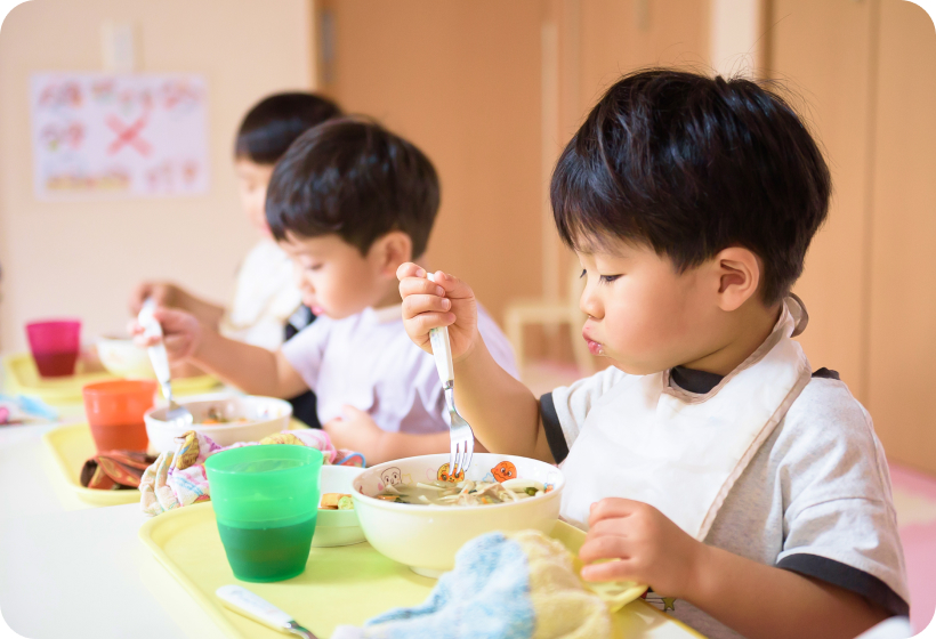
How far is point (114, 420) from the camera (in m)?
1.048
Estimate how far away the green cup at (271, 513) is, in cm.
63.2
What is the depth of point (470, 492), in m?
0.701
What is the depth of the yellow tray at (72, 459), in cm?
107.1
